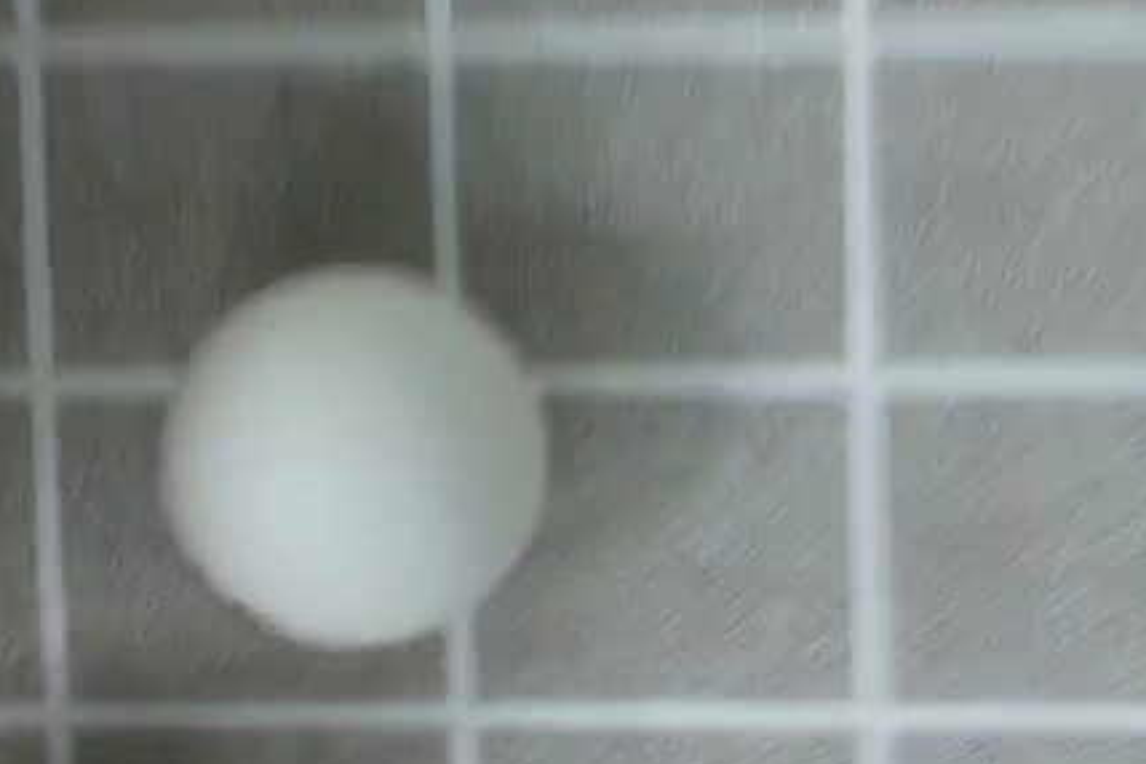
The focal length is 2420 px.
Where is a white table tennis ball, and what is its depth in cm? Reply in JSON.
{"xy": [353, 450], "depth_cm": 24.7}
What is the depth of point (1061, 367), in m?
0.28
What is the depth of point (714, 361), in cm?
27.9
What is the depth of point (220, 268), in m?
0.28
